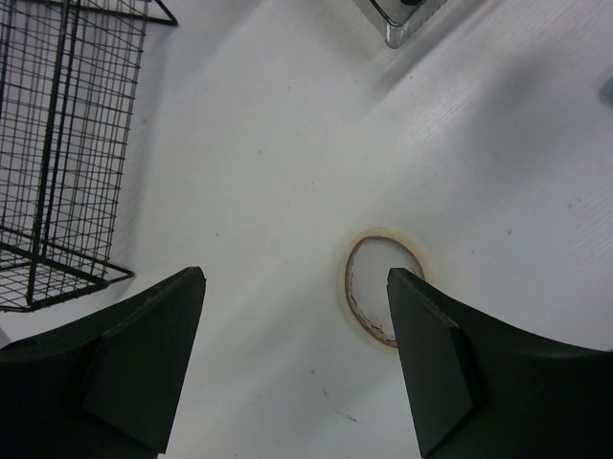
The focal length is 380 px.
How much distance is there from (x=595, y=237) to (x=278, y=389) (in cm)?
28.9

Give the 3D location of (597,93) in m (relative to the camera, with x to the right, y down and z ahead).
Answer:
(0.205, -0.101, 0.263)

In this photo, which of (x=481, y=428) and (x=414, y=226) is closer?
(x=481, y=428)

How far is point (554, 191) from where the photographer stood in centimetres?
27.6

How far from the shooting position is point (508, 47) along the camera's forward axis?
273 millimetres

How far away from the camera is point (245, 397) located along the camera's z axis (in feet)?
1.174

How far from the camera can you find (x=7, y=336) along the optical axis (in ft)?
1.417

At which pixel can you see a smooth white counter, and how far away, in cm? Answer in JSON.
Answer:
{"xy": [239, 143], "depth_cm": 33.3}

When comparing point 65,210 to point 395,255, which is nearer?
point 395,255

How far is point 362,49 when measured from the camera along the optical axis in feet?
0.981

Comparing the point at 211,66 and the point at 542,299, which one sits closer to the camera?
the point at 542,299

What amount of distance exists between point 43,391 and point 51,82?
42.3 cm

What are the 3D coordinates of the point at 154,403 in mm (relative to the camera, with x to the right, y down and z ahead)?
(-43, 47, 104)

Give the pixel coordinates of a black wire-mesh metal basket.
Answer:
(57, 143)

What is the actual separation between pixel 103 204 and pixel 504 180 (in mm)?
367

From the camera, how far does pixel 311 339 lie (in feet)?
1.099

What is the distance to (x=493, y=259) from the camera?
0.953 ft

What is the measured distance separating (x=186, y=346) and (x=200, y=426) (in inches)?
11.67

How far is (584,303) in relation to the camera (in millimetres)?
278
